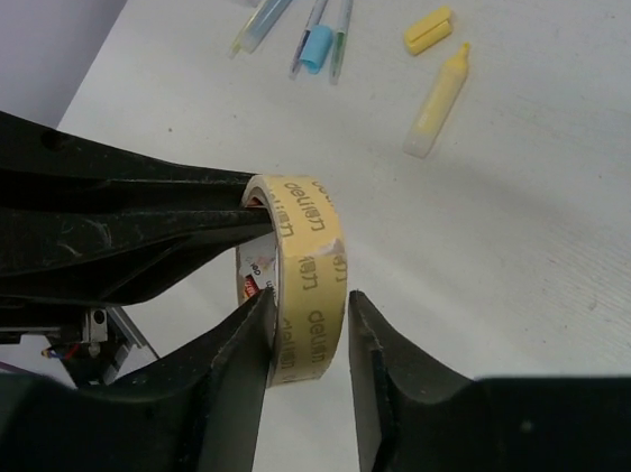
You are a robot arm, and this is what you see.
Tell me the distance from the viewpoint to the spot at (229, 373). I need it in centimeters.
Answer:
The spot at (229, 373) sits 7.7 cm from the camera.
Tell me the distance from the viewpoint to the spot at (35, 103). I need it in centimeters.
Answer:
The spot at (35, 103) sits 71.3 cm from the camera.
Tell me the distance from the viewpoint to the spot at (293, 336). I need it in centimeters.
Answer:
The spot at (293, 336) sits 12.8 cm from the camera.
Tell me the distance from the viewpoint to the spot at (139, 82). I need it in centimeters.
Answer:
The spot at (139, 82) sits 62.0 cm from the camera.
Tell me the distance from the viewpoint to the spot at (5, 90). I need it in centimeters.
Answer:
The spot at (5, 90) sits 67.8 cm from the camera.
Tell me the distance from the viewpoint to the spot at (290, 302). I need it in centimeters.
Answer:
The spot at (290, 302) sits 12.2 cm from the camera.
